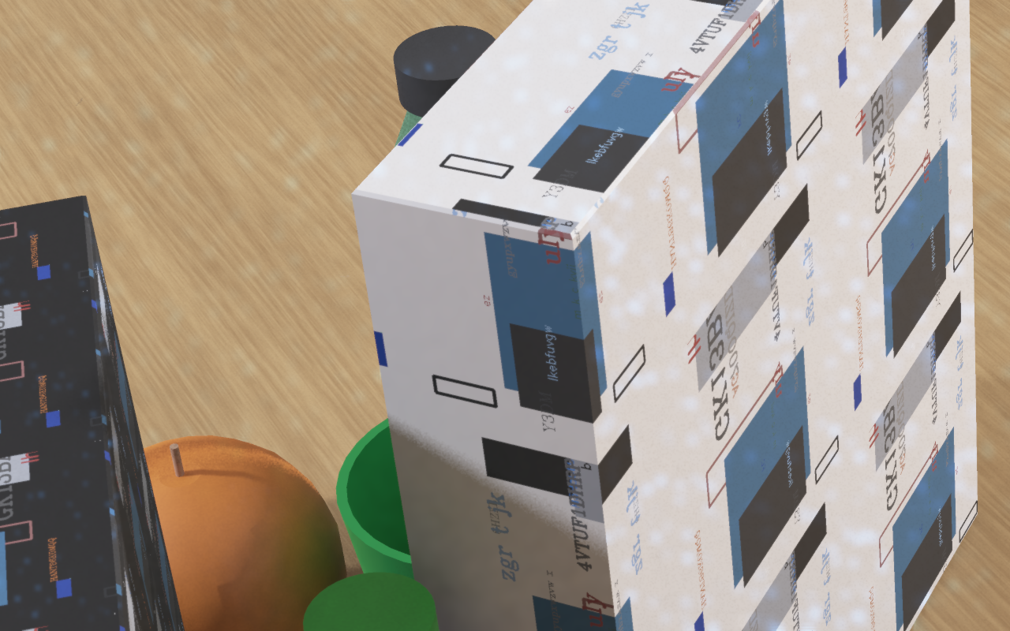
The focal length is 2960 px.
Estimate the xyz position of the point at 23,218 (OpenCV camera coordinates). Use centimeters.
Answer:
(-11.2, -2.3, 69.0)

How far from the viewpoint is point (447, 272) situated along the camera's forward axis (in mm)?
628

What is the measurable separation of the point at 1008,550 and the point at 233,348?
284 millimetres

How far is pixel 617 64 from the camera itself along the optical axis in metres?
0.658

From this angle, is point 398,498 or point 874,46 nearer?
point 874,46

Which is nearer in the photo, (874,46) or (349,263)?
(874,46)

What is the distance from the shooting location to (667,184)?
0.643 meters

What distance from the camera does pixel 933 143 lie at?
0.800 meters

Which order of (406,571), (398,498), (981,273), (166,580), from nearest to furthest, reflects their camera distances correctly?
1. (166,580)
2. (406,571)
3. (398,498)
4. (981,273)

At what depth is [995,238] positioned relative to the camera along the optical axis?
1028 millimetres

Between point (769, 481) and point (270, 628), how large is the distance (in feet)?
0.552

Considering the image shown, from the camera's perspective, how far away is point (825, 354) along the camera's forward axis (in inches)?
29.79

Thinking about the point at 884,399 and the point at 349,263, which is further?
the point at 349,263

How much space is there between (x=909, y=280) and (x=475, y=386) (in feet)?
0.657

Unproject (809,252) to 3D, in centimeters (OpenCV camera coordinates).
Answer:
(7.5, -1.6, 73.1)

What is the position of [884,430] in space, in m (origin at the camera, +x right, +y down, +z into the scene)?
(0.104, 0.032, 0.812)

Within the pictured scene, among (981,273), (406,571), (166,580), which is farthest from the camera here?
(981,273)

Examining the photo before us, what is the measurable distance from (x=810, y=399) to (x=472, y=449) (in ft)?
0.425

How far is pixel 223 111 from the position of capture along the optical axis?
1152 mm

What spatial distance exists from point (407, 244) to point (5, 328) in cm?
9.5

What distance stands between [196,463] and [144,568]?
0.605 ft

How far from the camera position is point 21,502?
604 millimetres

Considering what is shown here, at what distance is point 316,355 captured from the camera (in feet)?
3.328
